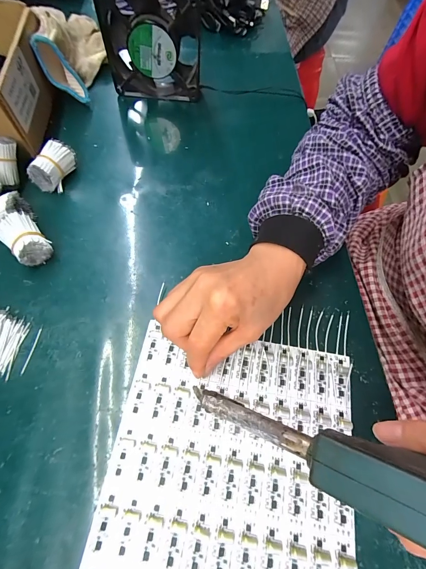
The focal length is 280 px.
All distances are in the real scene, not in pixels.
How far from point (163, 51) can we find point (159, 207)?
0.201 m

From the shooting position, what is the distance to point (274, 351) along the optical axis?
273mm

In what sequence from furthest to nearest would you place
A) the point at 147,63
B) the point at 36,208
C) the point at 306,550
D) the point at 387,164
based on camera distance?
1. the point at 147,63
2. the point at 36,208
3. the point at 387,164
4. the point at 306,550

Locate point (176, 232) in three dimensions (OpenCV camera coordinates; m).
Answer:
(-0.043, -0.060, 0.324)

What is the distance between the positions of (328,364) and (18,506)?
0.909ft

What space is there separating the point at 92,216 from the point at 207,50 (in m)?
0.362

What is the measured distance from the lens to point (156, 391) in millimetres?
252

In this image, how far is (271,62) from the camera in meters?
0.465

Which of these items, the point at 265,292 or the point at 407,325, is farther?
the point at 407,325

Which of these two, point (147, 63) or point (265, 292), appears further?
point (147, 63)

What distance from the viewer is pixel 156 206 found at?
0.337 m

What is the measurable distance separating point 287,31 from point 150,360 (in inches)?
39.41

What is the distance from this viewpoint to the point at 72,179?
13.39 inches

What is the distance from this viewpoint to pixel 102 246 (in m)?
0.311

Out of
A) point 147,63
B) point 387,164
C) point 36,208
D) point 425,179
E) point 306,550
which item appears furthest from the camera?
point 147,63

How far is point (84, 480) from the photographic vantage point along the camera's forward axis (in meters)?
0.222

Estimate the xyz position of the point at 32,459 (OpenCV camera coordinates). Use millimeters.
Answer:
(-145, 140, 226)

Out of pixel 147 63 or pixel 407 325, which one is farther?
pixel 147 63

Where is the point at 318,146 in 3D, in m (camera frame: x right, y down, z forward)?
(0.109, -0.142, 0.290)

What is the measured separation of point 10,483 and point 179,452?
13.1 centimetres

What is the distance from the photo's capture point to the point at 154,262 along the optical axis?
12.10 inches

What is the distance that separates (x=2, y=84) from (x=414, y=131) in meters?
0.404

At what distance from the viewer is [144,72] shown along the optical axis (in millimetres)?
377
